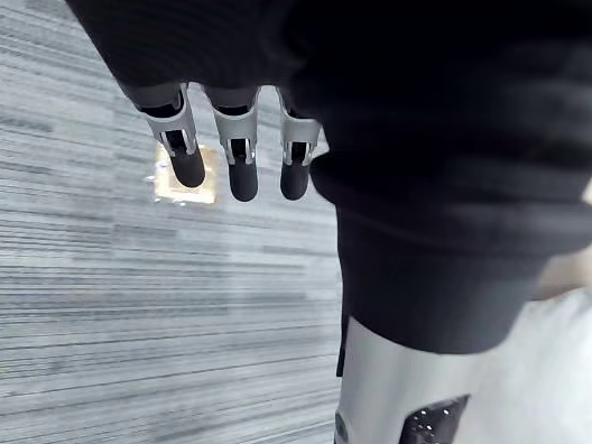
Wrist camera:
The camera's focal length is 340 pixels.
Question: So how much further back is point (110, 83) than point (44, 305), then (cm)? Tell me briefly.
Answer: 9.2 cm.

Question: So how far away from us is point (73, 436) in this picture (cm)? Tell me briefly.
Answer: Roughly 44.6 cm.

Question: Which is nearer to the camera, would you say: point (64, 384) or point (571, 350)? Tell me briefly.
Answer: Closer: point (64, 384)

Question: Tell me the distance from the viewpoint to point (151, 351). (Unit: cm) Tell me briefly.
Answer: Depth: 51.2 cm.

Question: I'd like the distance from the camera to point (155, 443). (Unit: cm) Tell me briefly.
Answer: Somewhere near 48.7 cm.

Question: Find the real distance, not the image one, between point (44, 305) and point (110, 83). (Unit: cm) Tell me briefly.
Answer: Around 34.2 cm, point to point.

